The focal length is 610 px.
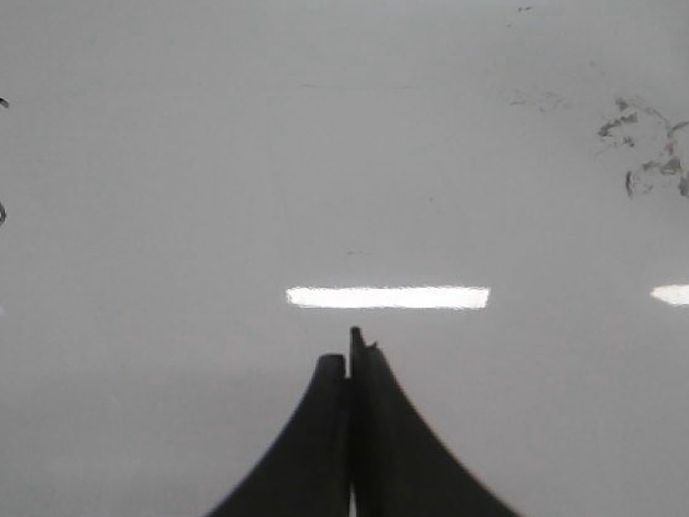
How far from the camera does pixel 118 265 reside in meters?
0.34

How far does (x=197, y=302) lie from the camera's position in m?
0.33

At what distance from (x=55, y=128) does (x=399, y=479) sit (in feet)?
1.07

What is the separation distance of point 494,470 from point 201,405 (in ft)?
0.51

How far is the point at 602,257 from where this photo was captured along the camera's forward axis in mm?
329

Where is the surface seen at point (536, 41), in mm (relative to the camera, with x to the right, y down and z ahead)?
(107, -121, 337)

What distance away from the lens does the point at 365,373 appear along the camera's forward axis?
0.339ft

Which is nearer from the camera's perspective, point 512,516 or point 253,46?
point 512,516

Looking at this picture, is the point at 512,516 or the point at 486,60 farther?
the point at 486,60

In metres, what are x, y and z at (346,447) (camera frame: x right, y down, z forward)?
(0.000, 0.026, 0.085)

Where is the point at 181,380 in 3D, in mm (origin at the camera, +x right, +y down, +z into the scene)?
(-87, 65, 332)

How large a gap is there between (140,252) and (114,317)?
0.04 m

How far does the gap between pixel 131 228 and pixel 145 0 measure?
0.13m

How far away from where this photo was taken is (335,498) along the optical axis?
0.07 m

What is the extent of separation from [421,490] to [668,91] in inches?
13.20

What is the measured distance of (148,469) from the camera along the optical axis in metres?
0.33

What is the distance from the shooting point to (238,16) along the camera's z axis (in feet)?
1.11

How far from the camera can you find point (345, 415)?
90mm

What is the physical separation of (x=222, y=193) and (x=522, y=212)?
0.541 ft

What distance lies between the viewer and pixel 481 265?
0.33 metres

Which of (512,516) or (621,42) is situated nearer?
(512,516)
